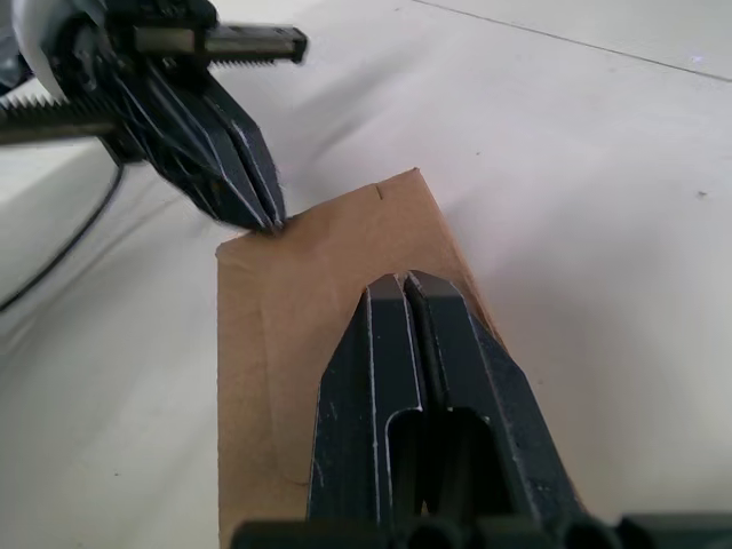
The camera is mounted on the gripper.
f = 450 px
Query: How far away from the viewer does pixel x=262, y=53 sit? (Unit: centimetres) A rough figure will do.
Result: 18 cm.
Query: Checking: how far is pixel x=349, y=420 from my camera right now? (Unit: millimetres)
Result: 60 mm.
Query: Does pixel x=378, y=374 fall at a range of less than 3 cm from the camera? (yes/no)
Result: No.
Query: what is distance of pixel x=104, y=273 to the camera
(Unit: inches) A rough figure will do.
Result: 9 in.
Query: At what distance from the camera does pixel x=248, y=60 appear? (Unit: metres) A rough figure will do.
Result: 0.18 m.
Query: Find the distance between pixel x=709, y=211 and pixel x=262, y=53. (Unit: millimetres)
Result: 179 mm.
